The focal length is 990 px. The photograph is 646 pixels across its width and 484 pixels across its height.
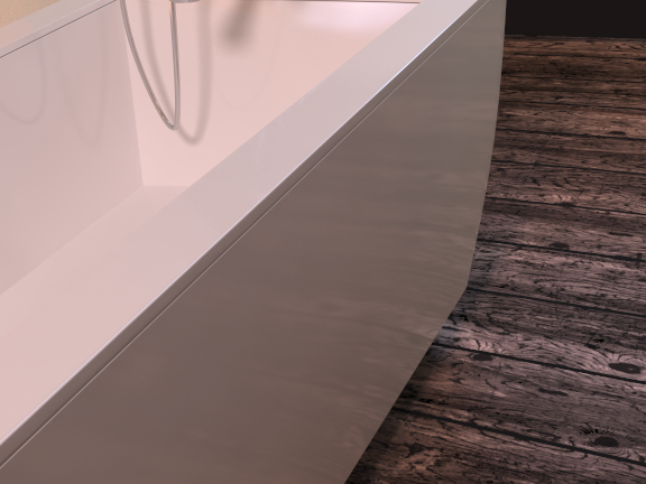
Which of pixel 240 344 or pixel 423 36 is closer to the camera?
pixel 240 344

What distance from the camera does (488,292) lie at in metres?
2.06

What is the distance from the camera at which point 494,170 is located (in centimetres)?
256

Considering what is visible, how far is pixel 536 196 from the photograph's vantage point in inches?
95.1

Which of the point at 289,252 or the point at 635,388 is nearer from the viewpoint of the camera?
the point at 289,252

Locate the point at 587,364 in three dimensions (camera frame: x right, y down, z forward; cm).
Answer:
(47, 22, 183)

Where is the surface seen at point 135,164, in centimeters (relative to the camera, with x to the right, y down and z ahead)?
(-37, -16, 196)

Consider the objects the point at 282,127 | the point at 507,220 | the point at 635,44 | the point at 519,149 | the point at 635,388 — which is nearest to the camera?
the point at 282,127

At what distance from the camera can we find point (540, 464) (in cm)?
162

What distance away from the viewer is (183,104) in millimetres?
1916

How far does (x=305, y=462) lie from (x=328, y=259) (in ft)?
0.91

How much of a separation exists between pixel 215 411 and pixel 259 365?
9 centimetres

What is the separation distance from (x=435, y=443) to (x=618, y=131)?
53.0 inches

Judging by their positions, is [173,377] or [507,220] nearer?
[173,377]

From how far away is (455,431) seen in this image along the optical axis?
170cm

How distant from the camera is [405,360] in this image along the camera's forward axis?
1618 mm

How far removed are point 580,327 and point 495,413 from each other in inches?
12.1

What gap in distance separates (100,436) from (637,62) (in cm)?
271

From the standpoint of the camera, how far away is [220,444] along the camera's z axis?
1028 millimetres

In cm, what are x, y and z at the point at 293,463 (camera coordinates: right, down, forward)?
(-4, 27, 124)

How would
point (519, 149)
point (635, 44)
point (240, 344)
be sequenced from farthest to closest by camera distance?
1. point (635, 44)
2. point (519, 149)
3. point (240, 344)

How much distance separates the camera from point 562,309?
6.52 feet

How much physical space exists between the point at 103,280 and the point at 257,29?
999 mm
